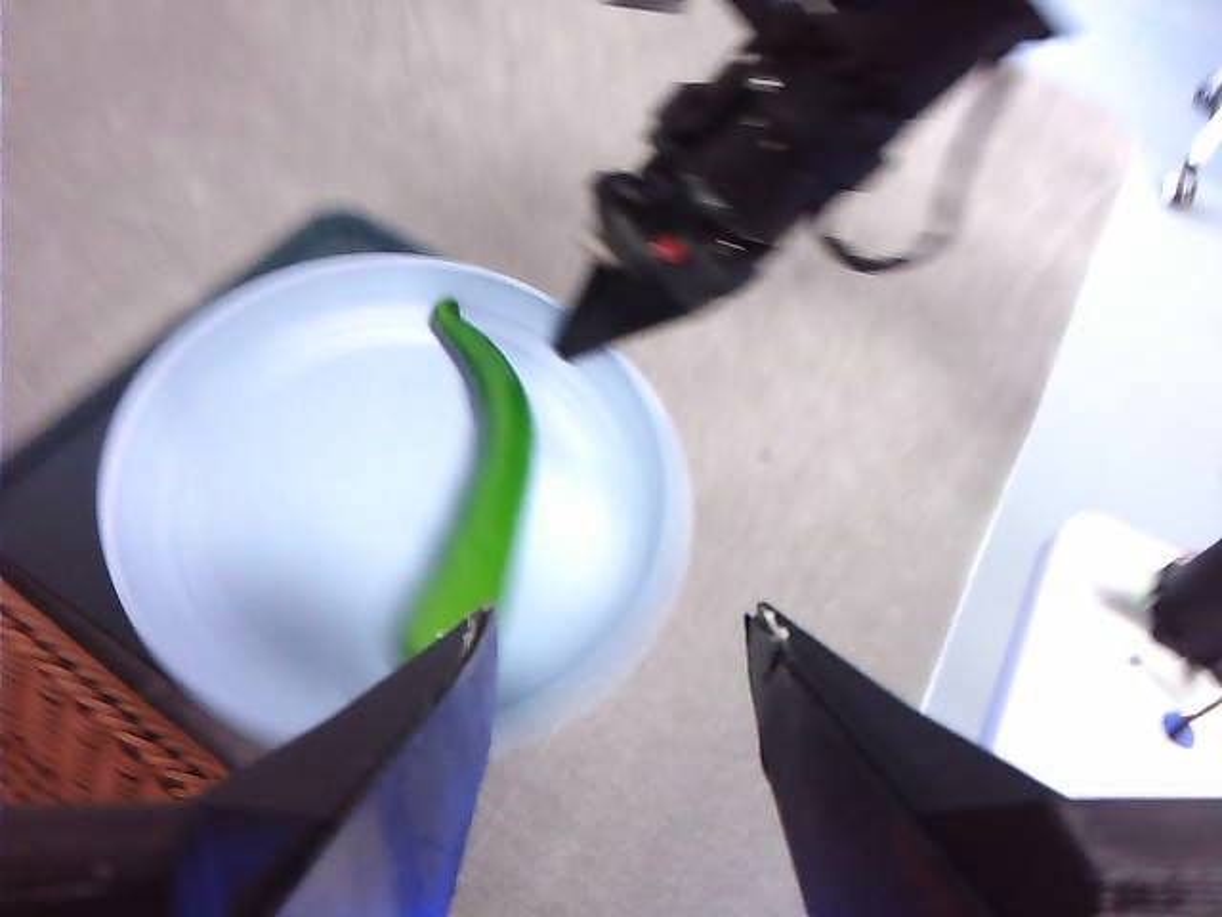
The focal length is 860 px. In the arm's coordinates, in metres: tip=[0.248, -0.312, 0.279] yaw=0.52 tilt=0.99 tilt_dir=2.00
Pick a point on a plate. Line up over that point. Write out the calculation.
Plate: pixel (289, 461)
Going straight down, the gripper lands at: (543, 915)
Offset right in the picture: about -0.115 m
Offset up in the picture: about 0.151 m
Picture right, in the arm's axes = (cos(yaw), sin(yaw)) = (cos(0.52), sin(0.52)) = (0.868, 0.497)
Picture up, in the arm's axes = (-sin(yaw), cos(yaw)) = (-0.497, 0.868)
Move = offset right * picture right + offset up * picture up = -0.115 * (0.868, 0.497) + 0.151 * (-0.497, 0.868) = (-0.175, 0.074) m
Goal = tip + move = (0.248, -0.312) + (-0.175, 0.074) = (0.073, -0.238) m
Length of the move = sqrt((-0.175)^2 + 0.074^2) = 0.190 m
Already lined up (within 0.02 m)? 0.190 >= 0.02, so no
